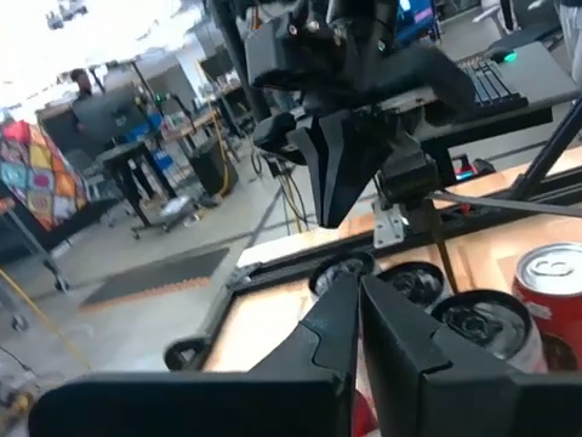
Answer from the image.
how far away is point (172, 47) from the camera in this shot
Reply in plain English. From the lens, point (172, 47) is about 510.2 centimetres away.
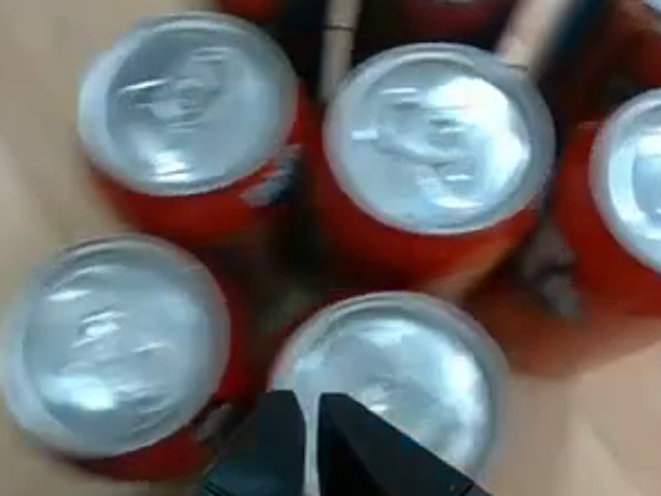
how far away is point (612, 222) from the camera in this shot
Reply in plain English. From the lens, point (612, 222) is about 19.2 centimetres away.
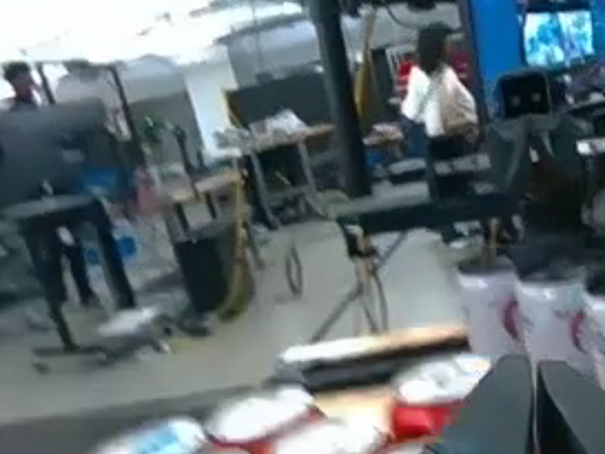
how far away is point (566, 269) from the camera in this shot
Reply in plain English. From the lens, point (566, 269) is about 37.1 centimetres away.
